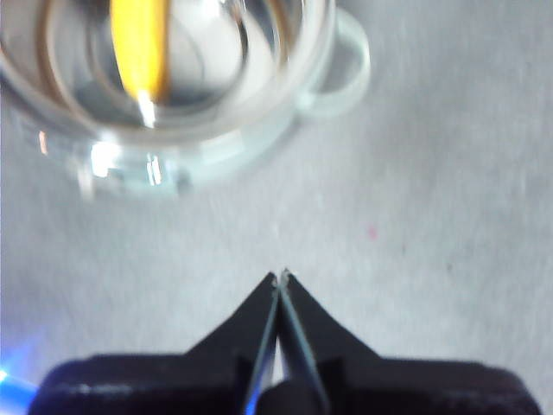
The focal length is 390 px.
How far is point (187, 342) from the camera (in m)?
0.363
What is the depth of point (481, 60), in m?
0.425
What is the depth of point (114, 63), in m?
0.342
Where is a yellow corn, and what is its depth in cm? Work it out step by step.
Pixel: (139, 43)
Edges: (115, 51), (166, 51)
Apparent size = 166 − 115 = 51 px
Physical size ≈ 3.7 cm
Depth = focal length × physical size / apparent size = 390 × 3.7 / 51 = 28.3 cm
